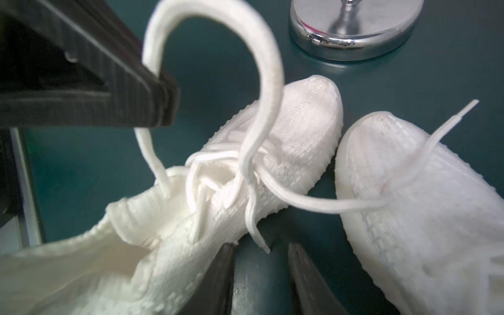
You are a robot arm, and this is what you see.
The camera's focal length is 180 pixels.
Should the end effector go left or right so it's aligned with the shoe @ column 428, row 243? right
